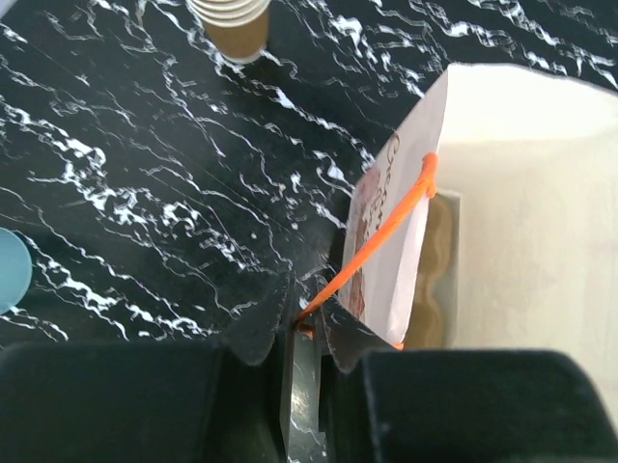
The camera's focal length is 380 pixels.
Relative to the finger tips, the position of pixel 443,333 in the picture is lower.
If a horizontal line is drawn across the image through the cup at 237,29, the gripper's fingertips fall below it.
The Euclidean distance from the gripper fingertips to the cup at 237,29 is 33.1cm.
